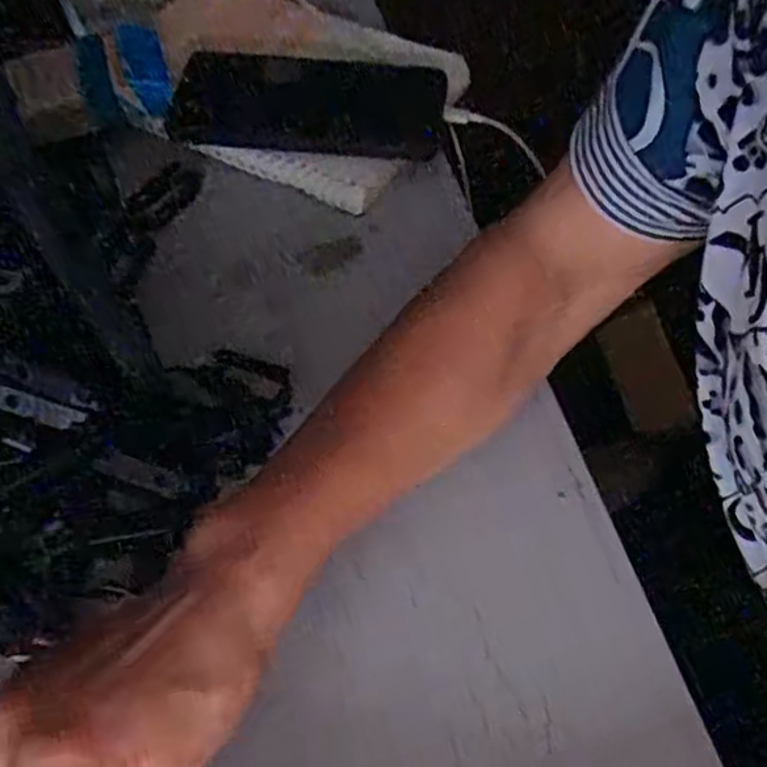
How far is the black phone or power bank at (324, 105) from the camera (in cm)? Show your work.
Opposite edges: (172, 95), (443, 115)
Physical span ≈ 16.7 cm
Span in the image = √((443 − 172)² + (115 − 95)²) = 272 px
Focal length ≈ 810 px
Depth = focal length × physical span / span in the image = 810 × 16.7 / 272 = 49.7 cm
